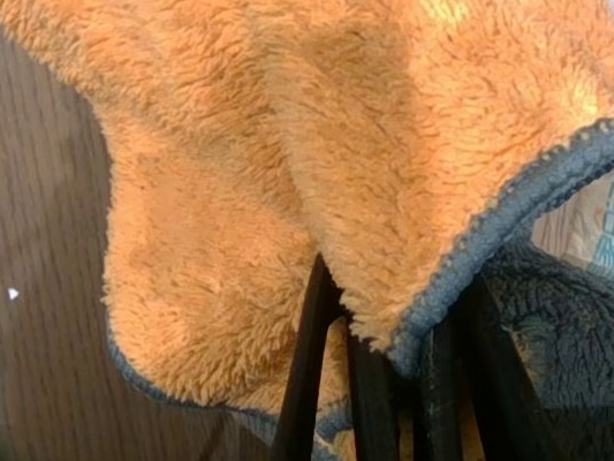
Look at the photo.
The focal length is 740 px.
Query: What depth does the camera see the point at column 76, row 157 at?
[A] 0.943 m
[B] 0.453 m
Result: B
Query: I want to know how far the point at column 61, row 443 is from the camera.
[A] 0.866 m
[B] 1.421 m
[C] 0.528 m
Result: C
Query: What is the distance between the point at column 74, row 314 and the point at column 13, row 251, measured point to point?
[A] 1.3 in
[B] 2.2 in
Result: B
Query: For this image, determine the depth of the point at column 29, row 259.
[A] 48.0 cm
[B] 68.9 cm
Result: A
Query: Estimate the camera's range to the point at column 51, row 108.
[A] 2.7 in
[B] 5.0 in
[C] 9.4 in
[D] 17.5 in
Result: D
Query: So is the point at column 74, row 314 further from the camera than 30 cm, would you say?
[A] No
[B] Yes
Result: B
